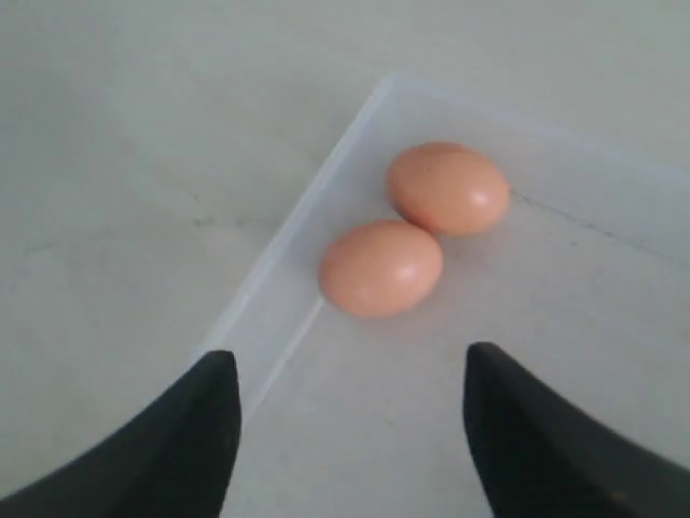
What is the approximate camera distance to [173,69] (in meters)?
0.38

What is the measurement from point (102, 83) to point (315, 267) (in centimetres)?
23.7

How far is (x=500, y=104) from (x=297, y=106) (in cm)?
12.3

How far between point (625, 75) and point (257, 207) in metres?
0.21

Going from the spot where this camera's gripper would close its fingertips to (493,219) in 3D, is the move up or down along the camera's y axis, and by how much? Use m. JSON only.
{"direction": "up", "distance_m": 0.042}

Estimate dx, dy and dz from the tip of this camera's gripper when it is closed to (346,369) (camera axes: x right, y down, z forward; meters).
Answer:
(0.000, 0.030, 0.139)

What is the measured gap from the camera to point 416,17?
1.098 feet

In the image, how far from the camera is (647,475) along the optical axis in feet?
0.22

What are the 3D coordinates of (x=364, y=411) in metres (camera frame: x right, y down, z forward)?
(0.010, 0.081, 0.249)

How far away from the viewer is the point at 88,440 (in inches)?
11.35

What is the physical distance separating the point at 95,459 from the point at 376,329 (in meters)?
0.19

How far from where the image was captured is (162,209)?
0.33 metres

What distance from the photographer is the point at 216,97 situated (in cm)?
35.8

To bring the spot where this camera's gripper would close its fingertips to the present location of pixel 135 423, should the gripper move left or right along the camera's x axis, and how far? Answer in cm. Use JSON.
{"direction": "left", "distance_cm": 3.5}

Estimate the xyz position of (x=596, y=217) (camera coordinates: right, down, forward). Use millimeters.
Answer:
(119, -10, 251)

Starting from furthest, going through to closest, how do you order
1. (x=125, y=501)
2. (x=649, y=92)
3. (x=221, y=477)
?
1. (x=649, y=92)
2. (x=221, y=477)
3. (x=125, y=501)

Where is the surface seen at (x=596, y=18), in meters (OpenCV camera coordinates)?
(0.140, -0.121, 0.297)

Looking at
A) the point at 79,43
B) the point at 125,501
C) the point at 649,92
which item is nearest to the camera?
the point at 125,501

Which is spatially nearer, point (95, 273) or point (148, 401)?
point (148, 401)

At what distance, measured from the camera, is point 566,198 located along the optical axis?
258mm

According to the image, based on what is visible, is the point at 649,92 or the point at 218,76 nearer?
the point at 649,92

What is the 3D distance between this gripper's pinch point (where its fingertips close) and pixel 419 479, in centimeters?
13.5

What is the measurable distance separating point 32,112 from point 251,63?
0.18 meters

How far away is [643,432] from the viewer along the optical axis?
0.21 metres

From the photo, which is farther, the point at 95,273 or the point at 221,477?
the point at 95,273

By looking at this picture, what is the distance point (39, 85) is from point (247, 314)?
0.28 metres

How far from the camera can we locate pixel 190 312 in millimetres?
300
